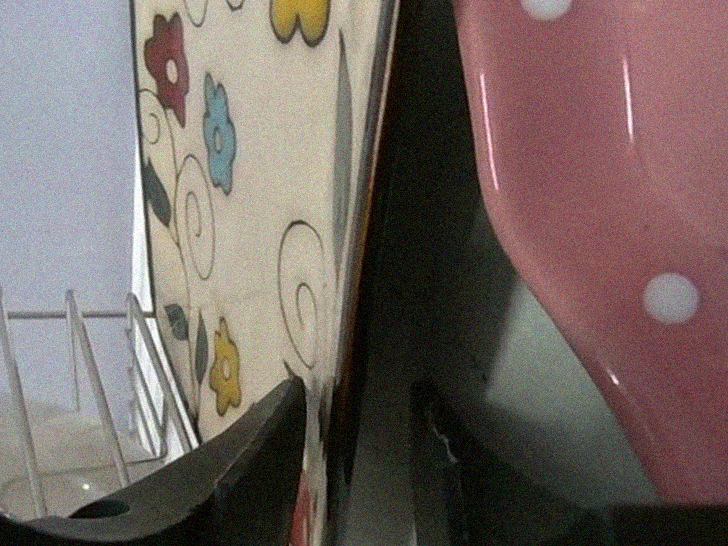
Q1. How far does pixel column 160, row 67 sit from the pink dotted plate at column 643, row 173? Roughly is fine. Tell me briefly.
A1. 21 cm or so.

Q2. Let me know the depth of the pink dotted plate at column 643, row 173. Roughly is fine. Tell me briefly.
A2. It's 8 cm away.

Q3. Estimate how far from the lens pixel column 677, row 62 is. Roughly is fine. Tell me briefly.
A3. Around 8 cm.

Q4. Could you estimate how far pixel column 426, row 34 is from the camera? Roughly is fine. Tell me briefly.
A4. Roughly 13 cm from the viewpoint.

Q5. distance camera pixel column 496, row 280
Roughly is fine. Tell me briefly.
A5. Estimated at 12 cm.

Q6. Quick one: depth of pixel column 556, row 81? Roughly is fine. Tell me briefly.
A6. Around 8 cm.

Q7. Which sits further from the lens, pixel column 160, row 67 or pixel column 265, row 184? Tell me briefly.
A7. Looks like pixel column 160, row 67.

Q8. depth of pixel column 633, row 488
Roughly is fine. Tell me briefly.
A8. About 10 cm from the camera.

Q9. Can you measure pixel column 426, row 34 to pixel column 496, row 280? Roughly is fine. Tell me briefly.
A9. Close to 5 cm.

